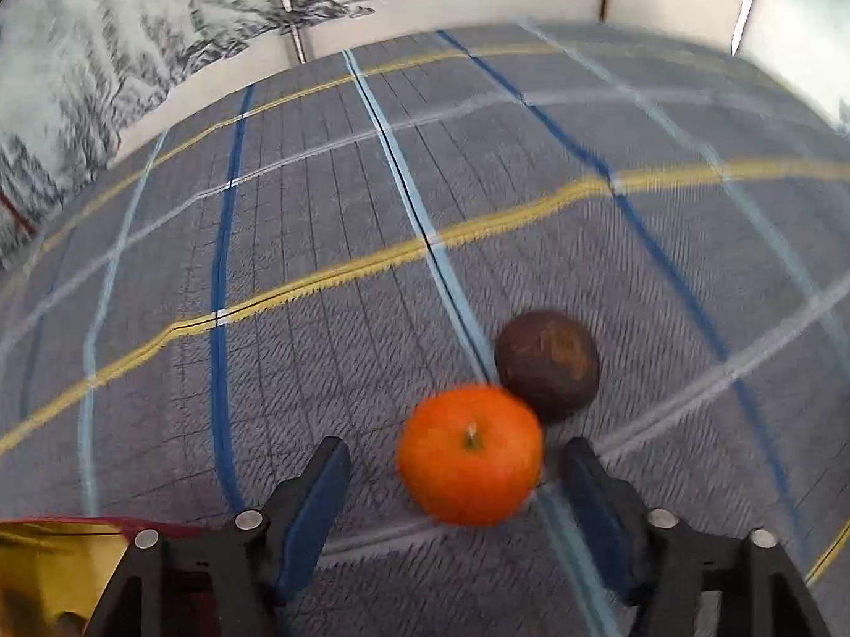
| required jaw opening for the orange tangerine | 4.1 cm |
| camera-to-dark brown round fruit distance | 11.1 cm |
